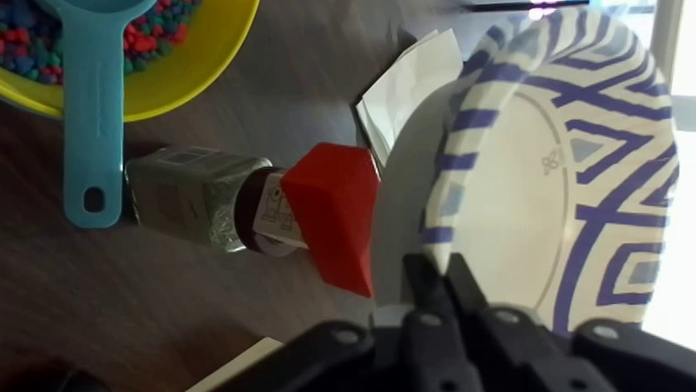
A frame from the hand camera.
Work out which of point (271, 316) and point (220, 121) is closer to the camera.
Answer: point (220, 121)
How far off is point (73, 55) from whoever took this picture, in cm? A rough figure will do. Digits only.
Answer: 24
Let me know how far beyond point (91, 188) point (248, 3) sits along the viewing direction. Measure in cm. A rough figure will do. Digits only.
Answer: 6
